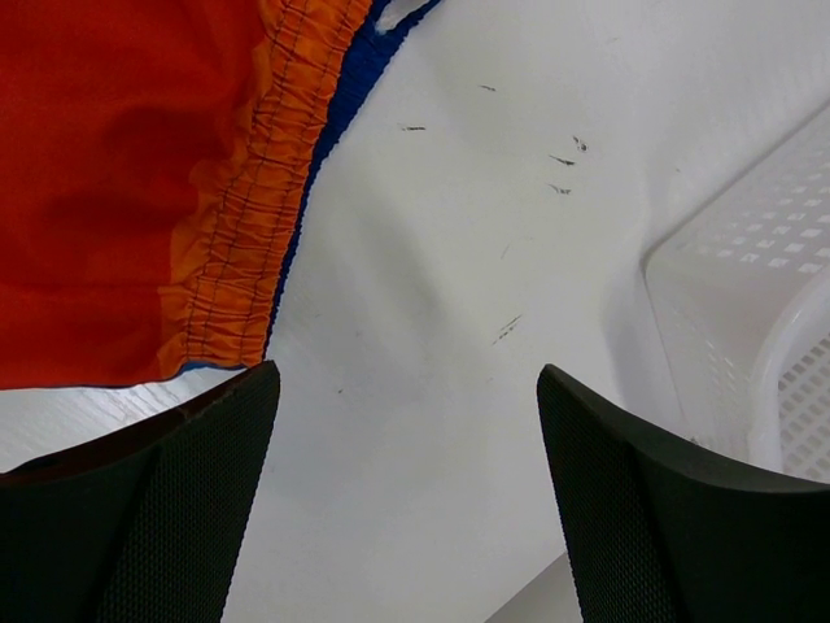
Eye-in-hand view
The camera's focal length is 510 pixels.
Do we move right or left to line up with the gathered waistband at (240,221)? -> Left, no doubt.
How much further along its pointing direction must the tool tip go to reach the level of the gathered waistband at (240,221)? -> Looks like 4.4 centimeters.
